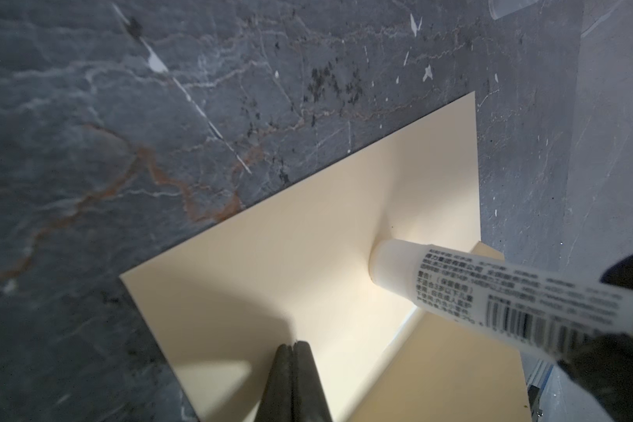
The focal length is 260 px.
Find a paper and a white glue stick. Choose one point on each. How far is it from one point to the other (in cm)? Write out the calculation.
Paper: at (266, 281), depth ~ 8.9 cm
White glue stick: at (540, 310), depth ~ 7.4 cm
Gap in the image plane ~ 8.0 cm
Depth gap = 8.9 - 7.4 = 1.5 cm
Total distance = sqrt(gap in the image plane**2 + depth gap**2) = sqrt(8.0**2 + 1.5**2) = 8.1 cm
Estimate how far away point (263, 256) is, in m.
0.088
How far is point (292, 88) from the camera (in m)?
0.090
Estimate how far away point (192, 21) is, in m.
0.069
